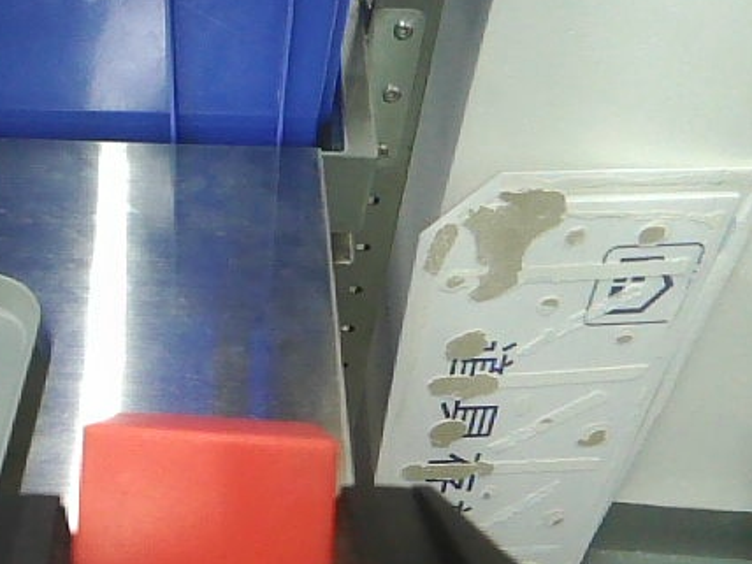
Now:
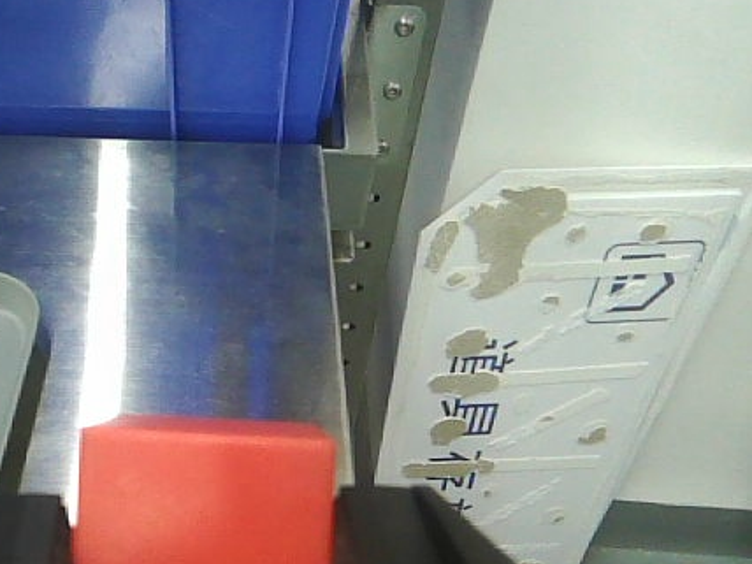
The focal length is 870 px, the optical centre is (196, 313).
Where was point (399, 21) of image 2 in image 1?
[398, 25]
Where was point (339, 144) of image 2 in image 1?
[339, 147]
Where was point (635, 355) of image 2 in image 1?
[634, 357]
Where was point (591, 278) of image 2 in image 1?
[589, 280]
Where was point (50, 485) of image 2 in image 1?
[49, 486]
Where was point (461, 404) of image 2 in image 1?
[460, 407]
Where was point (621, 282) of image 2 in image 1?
[619, 284]
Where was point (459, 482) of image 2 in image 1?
[459, 484]
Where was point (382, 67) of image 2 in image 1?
[381, 70]
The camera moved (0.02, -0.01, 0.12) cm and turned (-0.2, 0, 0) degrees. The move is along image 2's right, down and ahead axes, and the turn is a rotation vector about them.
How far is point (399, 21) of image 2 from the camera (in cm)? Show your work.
Same point in image 1: (398, 25)
Lens distortion: small
Without the rotation = (398, 25) rotated by (0.2, 0, 0) degrees = (398, 22)
Disparity in x = 398 − 399 = -1 px, too small to triangulate
Depth by eye ≈ 62.7 cm
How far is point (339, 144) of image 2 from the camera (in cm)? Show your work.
Same point in image 1: (339, 147)
Lens distortion: small
Without the rotation = (339, 147) rotated by (0.2, 0, 0) degrees = (339, 144)
Disparity in x = 339 − 339 = 0 px, too small to triangulate
Depth by eye ≈ 55.8 cm
